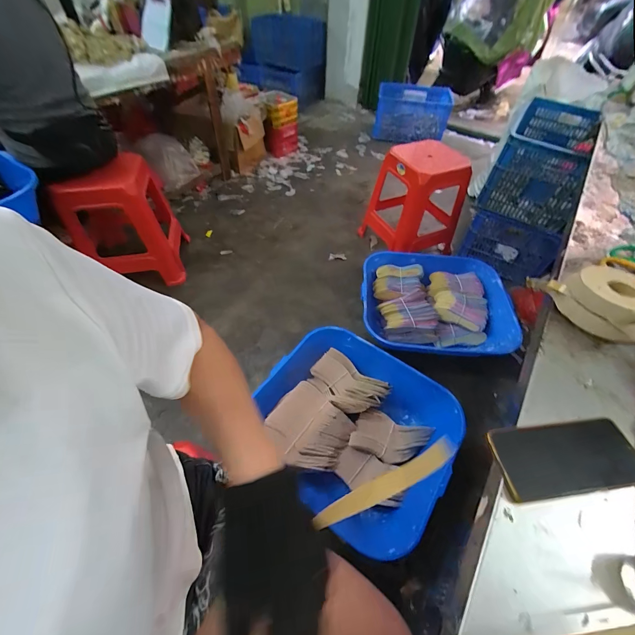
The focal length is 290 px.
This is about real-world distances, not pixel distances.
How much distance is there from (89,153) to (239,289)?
783mm

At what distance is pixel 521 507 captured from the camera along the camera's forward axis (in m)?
0.314

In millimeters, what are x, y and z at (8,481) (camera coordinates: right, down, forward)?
(-139, 74, 133)

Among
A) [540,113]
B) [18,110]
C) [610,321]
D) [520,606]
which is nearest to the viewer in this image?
[520,606]

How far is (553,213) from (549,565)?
4.579 ft

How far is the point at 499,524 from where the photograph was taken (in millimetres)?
305

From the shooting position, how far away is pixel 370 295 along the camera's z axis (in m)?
1.321

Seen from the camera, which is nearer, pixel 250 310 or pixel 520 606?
pixel 520 606

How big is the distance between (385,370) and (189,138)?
2.020 metres

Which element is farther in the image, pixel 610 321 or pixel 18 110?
pixel 18 110

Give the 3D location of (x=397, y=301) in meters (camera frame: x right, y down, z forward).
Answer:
(0.337, -0.067, 1.242)

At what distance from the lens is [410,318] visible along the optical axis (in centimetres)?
119.0

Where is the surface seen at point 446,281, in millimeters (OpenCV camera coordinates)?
(575, -161, 1318)

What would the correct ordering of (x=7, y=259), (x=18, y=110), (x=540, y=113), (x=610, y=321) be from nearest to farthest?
(x=7, y=259) < (x=610, y=321) < (x=18, y=110) < (x=540, y=113)

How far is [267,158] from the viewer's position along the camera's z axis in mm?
2344

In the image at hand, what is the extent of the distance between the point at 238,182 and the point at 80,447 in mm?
2337

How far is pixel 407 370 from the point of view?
104.0cm

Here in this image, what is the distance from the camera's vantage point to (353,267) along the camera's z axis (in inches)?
63.33

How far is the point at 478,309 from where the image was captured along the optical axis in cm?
122.0

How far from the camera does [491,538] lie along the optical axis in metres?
0.297

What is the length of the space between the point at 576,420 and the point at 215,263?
59.48 inches

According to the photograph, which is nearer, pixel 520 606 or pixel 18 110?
pixel 520 606

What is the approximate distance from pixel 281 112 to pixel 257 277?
1322 mm
